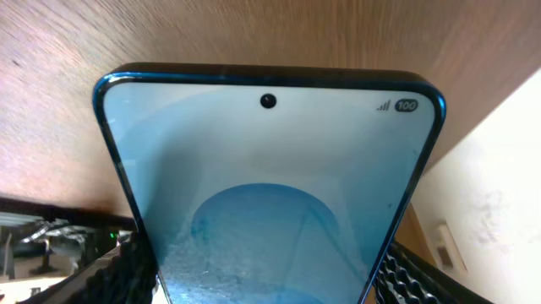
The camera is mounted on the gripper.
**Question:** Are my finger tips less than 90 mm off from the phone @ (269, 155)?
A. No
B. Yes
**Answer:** B.

